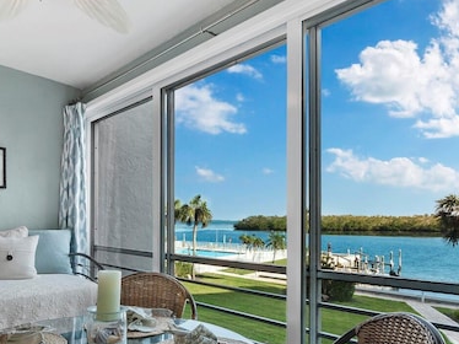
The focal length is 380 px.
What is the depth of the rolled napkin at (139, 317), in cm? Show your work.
Edge pixels: (127, 320), (156, 320)
Physical size ≈ 11.9 cm
Apparent size = 156 − 127 = 29 px
Distance = focal length × physical size / apparent size = 380 × 11.9 / 29 = 155.9 cm
